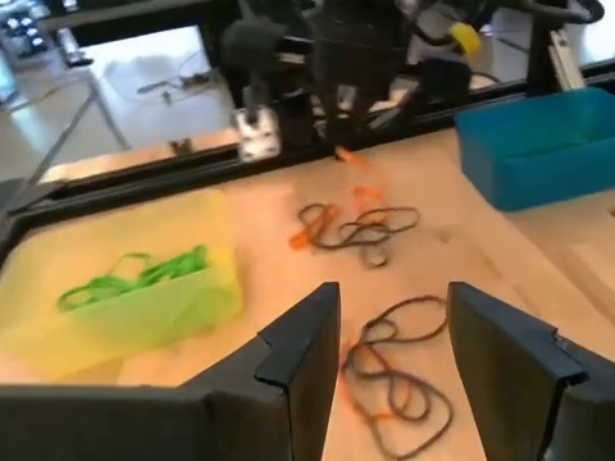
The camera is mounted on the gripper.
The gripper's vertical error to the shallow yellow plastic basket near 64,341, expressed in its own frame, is 126mm down.
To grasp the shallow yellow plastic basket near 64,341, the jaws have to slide left.
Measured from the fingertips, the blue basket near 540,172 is 345mm away.
